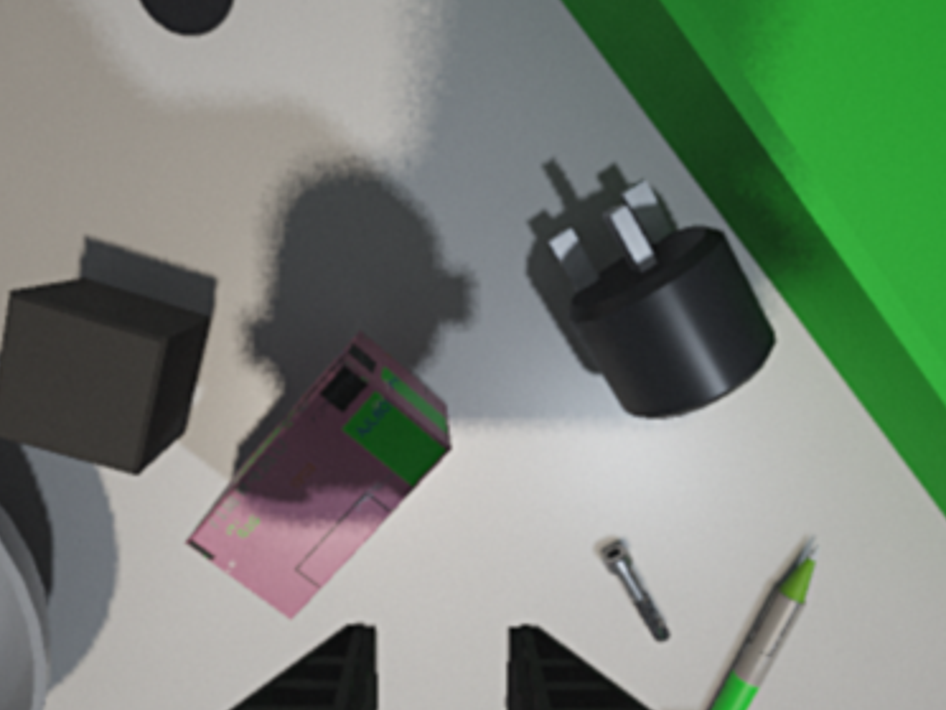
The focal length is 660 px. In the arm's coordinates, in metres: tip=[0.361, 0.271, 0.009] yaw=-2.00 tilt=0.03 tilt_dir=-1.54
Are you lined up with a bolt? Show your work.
Bolt: pixel (637, 591)
Where the gripper would land: (433, 472)
Gap right in the image ≈ 0.063 m
Gap up in the image ≈ -0.037 m
Image right, in the arm's axes = (cos(yaw), sin(yaw)) = (cos(-2.00), sin(-2.00)) = (-0.416, -0.909)
Image up, in the arm's axes = (-sin(yaw), cos(yaw)) = (0.909, -0.416)
Move = gap right * image right + gap up * image up = 0.063 * (-0.416, -0.909) + (-0.037) * (0.909, -0.416) = (-0.060, -0.042) m
Goal = tip + move = (0.361, 0.271) + (-0.060, -0.042) = (0.301, 0.229) m
Length of the move = sqrt((-0.060)^2 + (-0.042)^2) = 0.073 m
Lined up (within 0.02 m)? 0.073 >= 0.02, so no
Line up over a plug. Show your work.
Plug: pixel (664, 311)
Where the gripper would land: (433, 472)
Gap right in the image ≈ 0.052 m
Gap up in the image ≈ 0.055 m
Image right, in the arm's axes = (cos(yaw), sin(yaw)) = (cos(-2.00), sin(-2.00)) = (-0.416, -0.909)
Image up, in the arm's axes = (-sin(yaw), cos(yaw)) = (0.909, -0.416)
Move = gap right * image right + gap up * image up = 0.052 * (-0.416, -0.909) + 0.055 * (0.909, -0.416) = (0.028, -0.070) m
Goal = tip + move = (0.361, 0.271) + (0.028, -0.070) = (0.389, 0.201) m
Length of the move = sqrt(0.028^2 + (-0.070)^2) = 0.075 m
Lined up before moving (within 0.02 m)? 0.075 >= 0.02, so no
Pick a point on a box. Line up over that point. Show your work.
Box: pixel (326, 477)
Where the gripper would land: (433, 472)
Gap right in the image ≈ -0.027 m
Gap up in the image ≈ 0.016 m
Image right, in the arm's axes = (cos(yaw), sin(yaw)) = (cos(-2.00), sin(-2.00)) = (-0.416, -0.909)
Image up, in the arm's axes = (-sin(yaw), cos(yaw)) = (0.909, -0.416)
Move = gap right * image right + gap up * image up = -0.027 * (-0.416, -0.909) + 0.016 * (0.909, -0.416) = (0.026, 0.018) m
Goal = tip + move = (0.361, 0.271) + (0.026, 0.018) = (0.387, 0.289) m
Length of the move = sqrt(0.026^2 + 0.018^2) = 0.032 m
Lined up before moving (within 0.02 m)? 0.032 >= 0.02, so no
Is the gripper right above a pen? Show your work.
Pen: pixel (756, 657)
Where the gripper would land: (433, 472)
Gap right in the image ≈ 0.104 m
Gap up in the image ≈ -0.062 m
Image right, in the arm's axes = (cos(yaw), sin(yaw)) = (cos(-2.00), sin(-2.00)) = (-0.416, -0.909)
Image up, in the arm's axes = (-sin(yaw), cos(yaw)) = (0.909, -0.416)
Move = gap right * image right + gap up * image up = 0.104 * (-0.416, -0.909) + (-0.062) * (0.909, -0.416) = (-0.100, -0.069) m
Goal = tip + move = (0.361, 0.271) + (-0.100, -0.069) = (0.261, 0.202) m
Length of the move = sqrt((-0.100)^2 + (-0.069)^2) = 0.121 m
Lined up (within 0.02 m)? 0.121 >= 0.02, so no
